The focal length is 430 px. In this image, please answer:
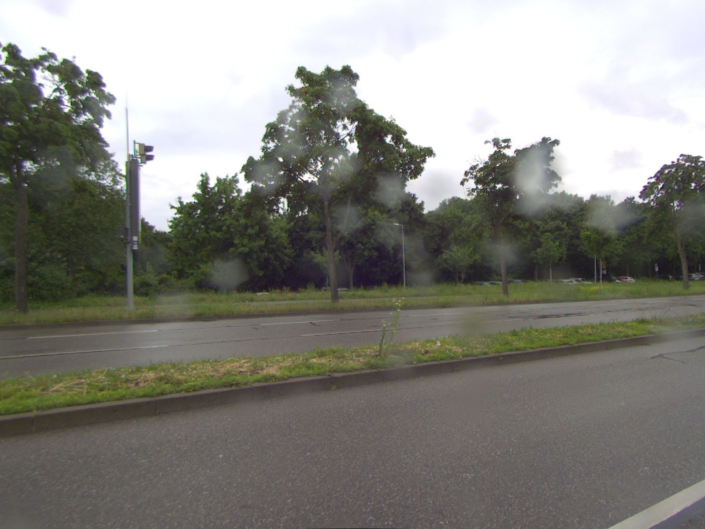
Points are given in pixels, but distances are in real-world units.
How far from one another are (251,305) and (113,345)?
29.4 ft

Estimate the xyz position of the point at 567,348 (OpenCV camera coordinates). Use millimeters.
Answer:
(3931, 1471, 7873)

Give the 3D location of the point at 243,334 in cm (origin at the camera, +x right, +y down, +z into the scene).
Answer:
(-260, 159, 1034)

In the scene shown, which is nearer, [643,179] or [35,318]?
[35,318]

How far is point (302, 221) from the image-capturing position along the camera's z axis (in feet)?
156

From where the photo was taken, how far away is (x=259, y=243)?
37.7 metres

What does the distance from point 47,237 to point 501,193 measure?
25.1m

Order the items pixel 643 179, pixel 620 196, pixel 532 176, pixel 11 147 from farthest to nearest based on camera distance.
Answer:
pixel 620 196 > pixel 643 179 > pixel 532 176 > pixel 11 147

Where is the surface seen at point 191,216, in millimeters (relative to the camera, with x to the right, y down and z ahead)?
(-13146, -3796, 35784)

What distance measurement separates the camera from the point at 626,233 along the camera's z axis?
6890 centimetres

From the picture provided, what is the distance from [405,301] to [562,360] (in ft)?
46.6

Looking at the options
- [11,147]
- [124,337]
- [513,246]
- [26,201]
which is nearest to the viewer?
[124,337]

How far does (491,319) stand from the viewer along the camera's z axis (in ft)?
43.5

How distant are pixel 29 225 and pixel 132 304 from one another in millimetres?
8052

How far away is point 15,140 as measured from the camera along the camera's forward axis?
13922mm

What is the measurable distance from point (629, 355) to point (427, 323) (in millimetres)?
5580

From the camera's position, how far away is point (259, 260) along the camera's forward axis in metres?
40.8

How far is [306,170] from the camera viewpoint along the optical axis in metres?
19.8

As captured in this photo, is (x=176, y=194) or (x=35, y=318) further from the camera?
(x=176, y=194)

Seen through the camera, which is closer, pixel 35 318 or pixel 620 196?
pixel 35 318

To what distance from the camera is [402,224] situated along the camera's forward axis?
4792cm

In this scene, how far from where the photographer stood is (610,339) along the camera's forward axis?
8.58m

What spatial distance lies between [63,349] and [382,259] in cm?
3890
